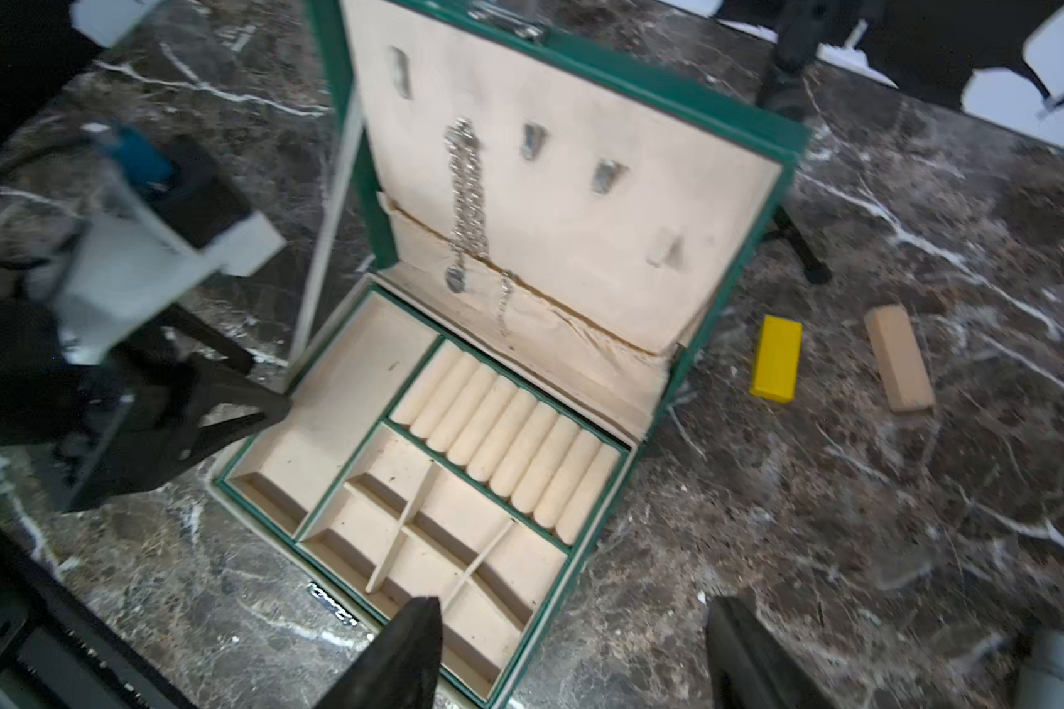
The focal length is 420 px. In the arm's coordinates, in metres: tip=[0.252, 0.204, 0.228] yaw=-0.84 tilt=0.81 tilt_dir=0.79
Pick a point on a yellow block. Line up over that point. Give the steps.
Yellow block: pixel (777, 357)
Where the gripper would land: (586, 566)
Error right in the image ≈ 0.148 m
Error up in the image ≈ 0.136 m
Image right, in the arm's axes = (cos(yaw), sin(yaw)) = (cos(-0.84), sin(-0.84)) = (0.667, -0.745)
Image up, in the arm's axes = (-sin(yaw), cos(yaw)) = (0.745, 0.667)
Move = error right * image right + error up * image up = 0.148 * (0.667, -0.745) + 0.136 * (0.745, 0.667) = (0.200, -0.020) m
Target = tip + move = (0.252, 0.204) + (0.200, -0.020) = (0.452, 0.184) m
Distance to move = sqrt(0.200^2 + (-0.020)^2) = 0.201 m
Lined up before moving (within 0.02 m)? 0.201 >= 0.02, so no
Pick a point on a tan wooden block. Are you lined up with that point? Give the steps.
Tan wooden block: pixel (896, 365)
Where the gripper would land: (586, 566)
Error right in the image ≈ 0.235 m
Error up in the image ≈ 0.130 m
Image right, in the arm's axes = (cos(yaw), sin(yaw)) = (cos(-0.84), sin(-0.84)) = (0.667, -0.745)
Image up, in the arm's axes = (-sin(yaw), cos(yaw)) = (0.745, 0.667)
Move = error right * image right + error up * image up = 0.235 * (0.667, -0.745) + 0.130 * (0.745, 0.667) = (0.254, -0.088) m
Target = tip + move = (0.252, 0.204) + (0.254, -0.088) = (0.506, 0.116) m
Distance to move = sqrt(0.254^2 + (-0.088)^2) = 0.269 m
Lined up (within 0.02 m)? 0.269 >= 0.02, so no
